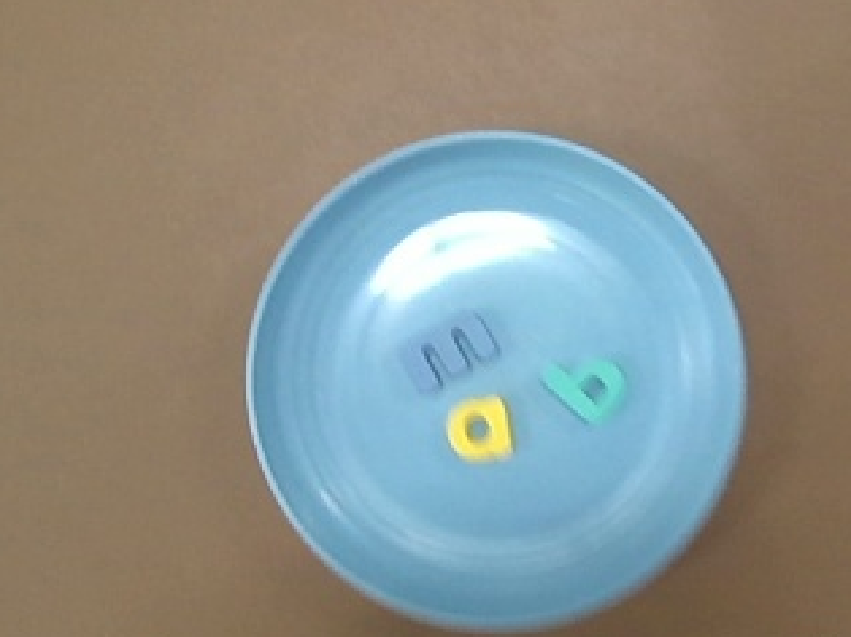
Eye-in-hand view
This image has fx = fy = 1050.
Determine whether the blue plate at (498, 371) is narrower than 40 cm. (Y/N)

Y

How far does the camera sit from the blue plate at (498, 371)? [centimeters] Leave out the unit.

43.3

